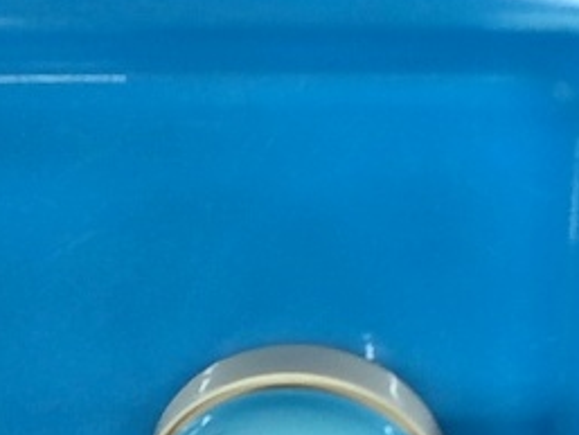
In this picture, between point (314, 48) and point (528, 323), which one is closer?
point (314, 48)

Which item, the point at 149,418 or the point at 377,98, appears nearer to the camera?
the point at 377,98

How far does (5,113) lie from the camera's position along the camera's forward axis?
167 mm

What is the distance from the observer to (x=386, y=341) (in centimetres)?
17.3

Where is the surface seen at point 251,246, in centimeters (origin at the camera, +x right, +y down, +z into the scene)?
(-0.7, 0.6, 17.0)

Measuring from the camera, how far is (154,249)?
0.172m

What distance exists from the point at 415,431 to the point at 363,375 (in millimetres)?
15

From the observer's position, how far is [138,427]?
182 millimetres

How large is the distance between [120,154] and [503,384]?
0.287 ft

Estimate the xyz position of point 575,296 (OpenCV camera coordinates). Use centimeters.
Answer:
(5.5, 1.5, 16.5)

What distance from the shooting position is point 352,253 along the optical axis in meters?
0.169

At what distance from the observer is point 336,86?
16.0 cm

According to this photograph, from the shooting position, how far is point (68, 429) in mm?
184

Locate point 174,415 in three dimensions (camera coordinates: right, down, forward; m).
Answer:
(-0.022, 0.038, 0.168)

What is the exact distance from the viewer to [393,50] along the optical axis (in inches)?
5.86

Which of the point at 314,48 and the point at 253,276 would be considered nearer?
the point at 314,48

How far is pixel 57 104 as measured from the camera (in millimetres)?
166

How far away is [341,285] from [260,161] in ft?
0.095

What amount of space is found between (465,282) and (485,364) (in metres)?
0.018

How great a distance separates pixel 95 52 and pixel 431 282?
0.249 ft
